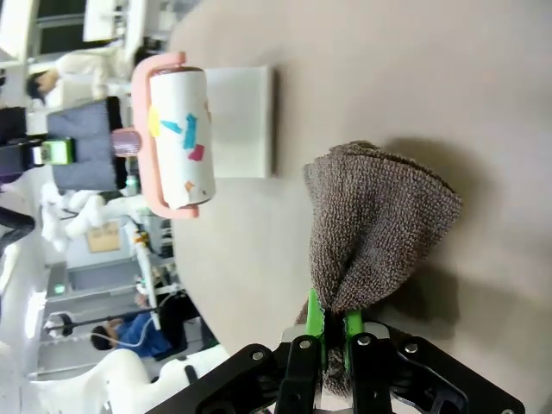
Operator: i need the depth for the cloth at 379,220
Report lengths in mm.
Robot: That's 122 millimetres.
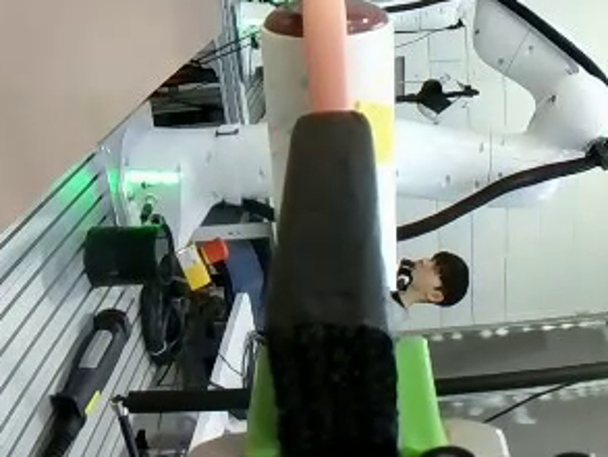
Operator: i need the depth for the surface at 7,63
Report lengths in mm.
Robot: That's 465 millimetres.
